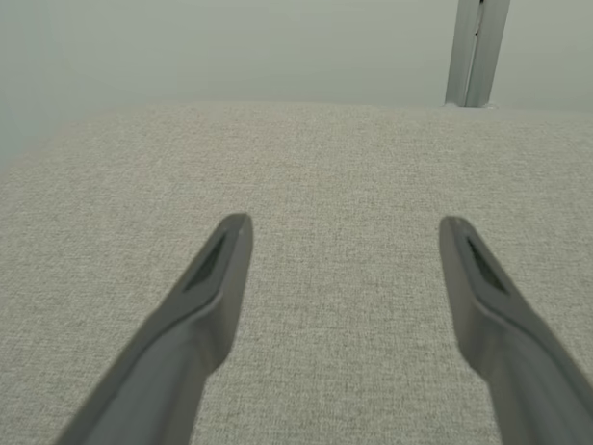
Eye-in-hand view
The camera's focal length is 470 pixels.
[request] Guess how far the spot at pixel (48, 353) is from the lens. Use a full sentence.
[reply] The camera sees the spot at pixel (48, 353) at a depth of 22.8 cm.
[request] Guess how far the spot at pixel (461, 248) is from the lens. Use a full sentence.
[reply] The camera sees the spot at pixel (461, 248) at a depth of 9.3 cm.
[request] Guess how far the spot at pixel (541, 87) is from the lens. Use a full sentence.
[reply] The camera sees the spot at pixel (541, 87) at a depth of 71.9 cm.
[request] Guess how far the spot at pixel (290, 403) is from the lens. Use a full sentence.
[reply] The camera sees the spot at pixel (290, 403) at a depth of 19.9 cm.
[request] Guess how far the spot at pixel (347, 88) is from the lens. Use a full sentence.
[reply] The camera sees the spot at pixel (347, 88) at a depth of 75.6 cm.
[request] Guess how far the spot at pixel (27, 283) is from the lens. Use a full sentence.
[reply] The camera sees the spot at pixel (27, 283) at a depth of 26.8 cm.
